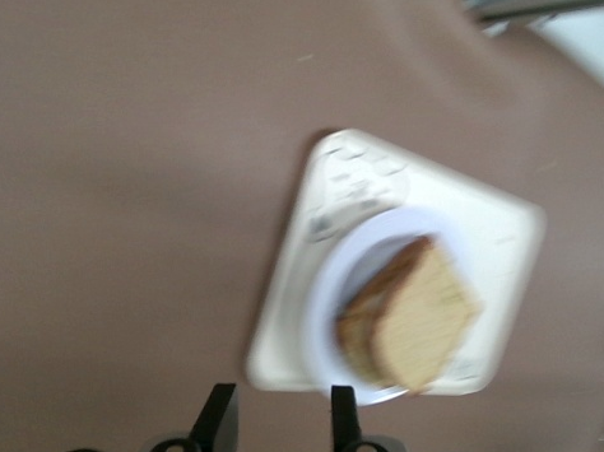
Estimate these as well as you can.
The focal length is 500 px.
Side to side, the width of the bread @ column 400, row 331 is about 14.9 centimeters.
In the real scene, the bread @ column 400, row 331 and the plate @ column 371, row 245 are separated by 9.9 centimeters, point to point.
